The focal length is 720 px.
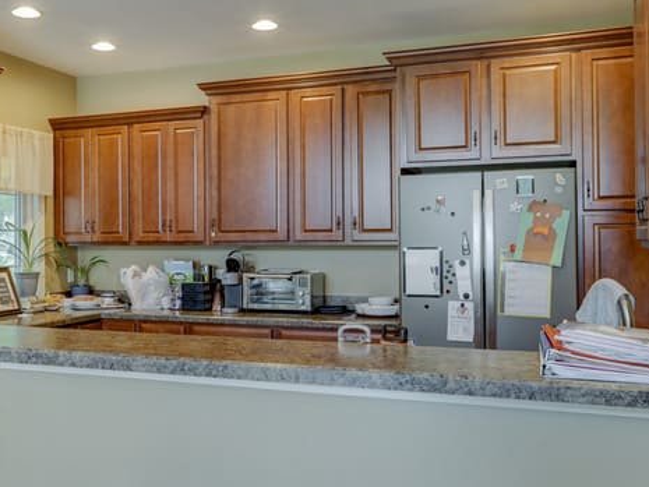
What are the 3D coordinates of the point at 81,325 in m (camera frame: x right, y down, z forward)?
(-1.57, 0.54, 4.48)

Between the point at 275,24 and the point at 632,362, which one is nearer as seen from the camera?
the point at 632,362

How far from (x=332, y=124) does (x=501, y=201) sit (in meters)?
1.17

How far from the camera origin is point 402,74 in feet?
14.2

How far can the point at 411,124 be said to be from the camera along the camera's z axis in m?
4.29

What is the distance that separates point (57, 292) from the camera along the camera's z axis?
208 inches

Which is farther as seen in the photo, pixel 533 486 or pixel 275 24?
pixel 275 24

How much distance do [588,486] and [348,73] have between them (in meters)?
3.48

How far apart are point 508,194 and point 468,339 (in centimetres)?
82

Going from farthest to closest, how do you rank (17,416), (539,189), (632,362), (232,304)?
(232,304) > (539,189) > (17,416) > (632,362)

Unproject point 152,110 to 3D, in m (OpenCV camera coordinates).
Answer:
(-1.22, -0.94, 4.94)

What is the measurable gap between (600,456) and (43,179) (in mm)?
4536

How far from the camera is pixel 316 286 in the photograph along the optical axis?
4.95m

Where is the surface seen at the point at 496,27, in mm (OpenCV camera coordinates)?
(1042, -1343, 4621)

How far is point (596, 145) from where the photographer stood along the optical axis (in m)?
4.06

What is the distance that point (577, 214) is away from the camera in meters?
4.04

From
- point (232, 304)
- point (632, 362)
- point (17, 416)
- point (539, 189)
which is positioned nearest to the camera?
point (632, 362)

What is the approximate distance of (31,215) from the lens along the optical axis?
16.6 ft

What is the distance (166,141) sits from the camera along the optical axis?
4947 millimetres

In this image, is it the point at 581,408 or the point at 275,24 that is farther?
the point at 275,24

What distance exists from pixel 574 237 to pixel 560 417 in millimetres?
2747

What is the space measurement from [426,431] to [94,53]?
4.13m

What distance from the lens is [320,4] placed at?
3.98m
